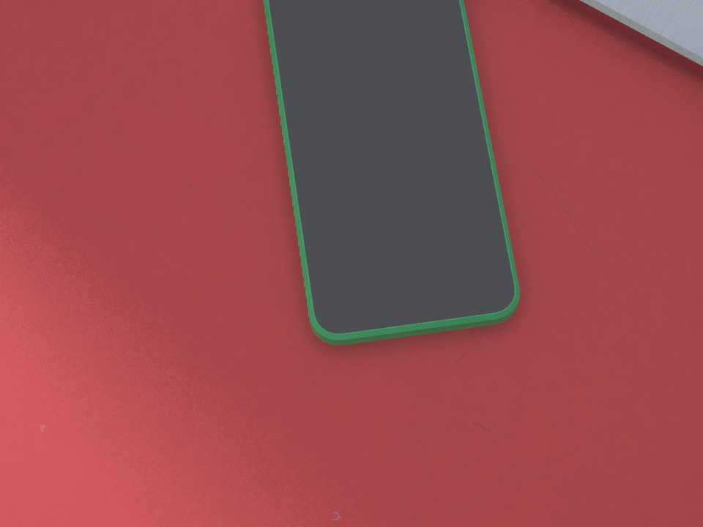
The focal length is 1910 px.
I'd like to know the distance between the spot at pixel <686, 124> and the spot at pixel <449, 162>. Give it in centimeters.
Measured in 3D, the distance from the spot at pixel <686, 124> to the spot at pixel <449, 162> is 9.3 centimeters.
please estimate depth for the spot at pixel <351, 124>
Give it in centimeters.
The spot at pixel <351, 124> is at a depth of 71.7 centimeters.
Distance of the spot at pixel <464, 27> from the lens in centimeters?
In this image, the depth of the spot at pixel <464, 27> is roughly 73.4 centimeters.
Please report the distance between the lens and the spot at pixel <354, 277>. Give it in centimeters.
Measured from the camera, the spot at pixel <354, 277> is 69.2 centimeters away.
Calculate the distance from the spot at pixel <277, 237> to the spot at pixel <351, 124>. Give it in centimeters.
Straight-line distance, the spot at pixel <277, 237> to the spot at pixel <351, 124>: 5.2 centimeters.
